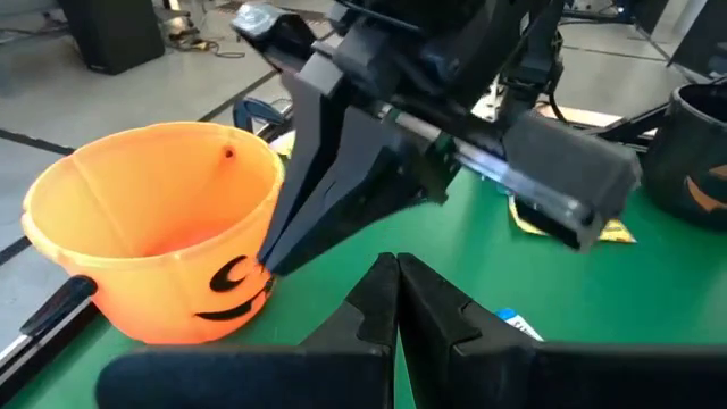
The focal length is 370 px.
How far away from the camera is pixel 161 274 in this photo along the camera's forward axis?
8.71 inches

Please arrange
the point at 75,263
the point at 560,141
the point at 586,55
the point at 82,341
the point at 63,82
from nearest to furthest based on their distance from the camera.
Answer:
the point at 560,141 → the point at 75,263 → the point at 82,341 → the point at 63,82 → the point at 586,55

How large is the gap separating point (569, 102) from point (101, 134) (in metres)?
3.387

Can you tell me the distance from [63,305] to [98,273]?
4.9 cm

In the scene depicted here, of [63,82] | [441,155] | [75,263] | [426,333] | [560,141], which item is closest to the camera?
[426,333]

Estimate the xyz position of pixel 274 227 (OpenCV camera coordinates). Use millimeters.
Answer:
(-37, 8, 150)

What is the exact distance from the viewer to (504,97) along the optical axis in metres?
0.631

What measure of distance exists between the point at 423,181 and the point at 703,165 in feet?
1.556

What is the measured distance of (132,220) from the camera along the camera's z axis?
349 mm

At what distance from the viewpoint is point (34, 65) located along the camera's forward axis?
295.2 centimetres

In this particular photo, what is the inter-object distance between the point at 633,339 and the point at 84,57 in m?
3.813

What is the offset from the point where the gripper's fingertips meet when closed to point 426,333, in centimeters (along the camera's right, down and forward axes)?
(0.2, 0.6, -3.7)

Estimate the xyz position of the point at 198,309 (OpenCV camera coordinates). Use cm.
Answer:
(-12.0, 7.3, 26.2)

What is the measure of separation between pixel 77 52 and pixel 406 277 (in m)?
4.255

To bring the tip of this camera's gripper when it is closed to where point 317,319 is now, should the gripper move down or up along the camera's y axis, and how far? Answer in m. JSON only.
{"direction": "down", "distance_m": 0.085}

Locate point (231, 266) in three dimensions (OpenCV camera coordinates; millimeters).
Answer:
(-93, 40, 253)

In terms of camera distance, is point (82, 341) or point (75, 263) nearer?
point (75, 263)

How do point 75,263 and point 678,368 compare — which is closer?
point 678,368

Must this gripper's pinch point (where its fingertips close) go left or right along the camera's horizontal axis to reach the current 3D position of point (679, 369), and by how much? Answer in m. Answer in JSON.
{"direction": "right", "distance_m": 0.020}

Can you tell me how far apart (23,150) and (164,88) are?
1.025 metres

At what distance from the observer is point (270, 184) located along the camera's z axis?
320mm

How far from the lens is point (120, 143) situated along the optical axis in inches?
12.56

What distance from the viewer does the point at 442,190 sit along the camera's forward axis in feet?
0.481

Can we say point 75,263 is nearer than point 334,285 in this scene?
Yes

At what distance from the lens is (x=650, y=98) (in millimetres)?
3105

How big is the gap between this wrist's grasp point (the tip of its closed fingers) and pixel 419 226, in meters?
0.342

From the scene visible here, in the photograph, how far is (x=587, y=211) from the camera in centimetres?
9.3
